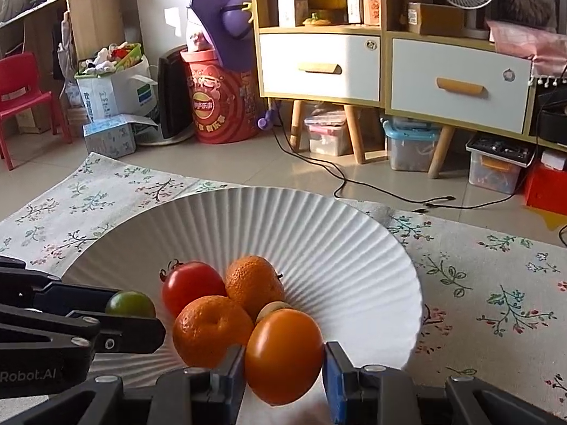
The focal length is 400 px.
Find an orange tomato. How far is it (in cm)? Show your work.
Pixel: (285, 354)
Opposite edges: (260, 397), (307, 315)
Span in the image = √((307 - 260)² + (397 - 315)²) = 95 px
True span ≈ 3.4 cm
Depth = focal length × true span / span in the image = 400 × 3.4 / 95 = 14.3 cm
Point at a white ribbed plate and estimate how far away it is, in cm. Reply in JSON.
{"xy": [347, 273], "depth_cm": 23.6}
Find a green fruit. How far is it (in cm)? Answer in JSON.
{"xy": [123, 302], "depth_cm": 19.2}
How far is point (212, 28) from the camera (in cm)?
111.0
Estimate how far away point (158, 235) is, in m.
0.274
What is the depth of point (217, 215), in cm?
28.6
